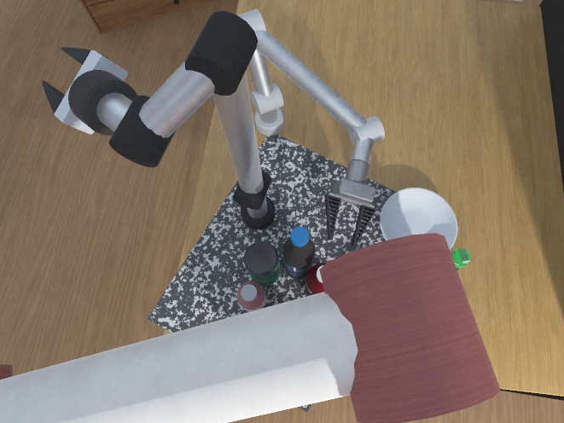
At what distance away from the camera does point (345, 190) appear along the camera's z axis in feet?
2.54

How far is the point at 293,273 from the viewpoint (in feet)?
2.63

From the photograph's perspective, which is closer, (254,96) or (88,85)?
(88,85)

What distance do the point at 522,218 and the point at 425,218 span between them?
230 millimetres

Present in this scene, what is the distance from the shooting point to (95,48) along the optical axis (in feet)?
6.62

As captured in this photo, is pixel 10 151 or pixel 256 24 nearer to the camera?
pixel 256 24

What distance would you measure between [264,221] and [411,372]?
0.63 meters

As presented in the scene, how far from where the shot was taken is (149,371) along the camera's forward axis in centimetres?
31.5

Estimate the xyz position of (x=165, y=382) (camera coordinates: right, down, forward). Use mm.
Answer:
(-88, 130, 307)

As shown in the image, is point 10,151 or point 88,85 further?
point 10,151

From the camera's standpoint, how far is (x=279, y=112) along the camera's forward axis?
0.96 metres

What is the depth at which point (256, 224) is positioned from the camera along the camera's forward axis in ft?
2.83

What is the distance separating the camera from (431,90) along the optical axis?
1.01 meters

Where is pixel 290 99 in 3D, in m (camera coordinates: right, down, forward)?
(0.024, -0.287, 1.013)

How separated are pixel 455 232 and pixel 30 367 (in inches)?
61.03

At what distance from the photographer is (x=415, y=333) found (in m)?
0.25

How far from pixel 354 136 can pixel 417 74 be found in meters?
0.36
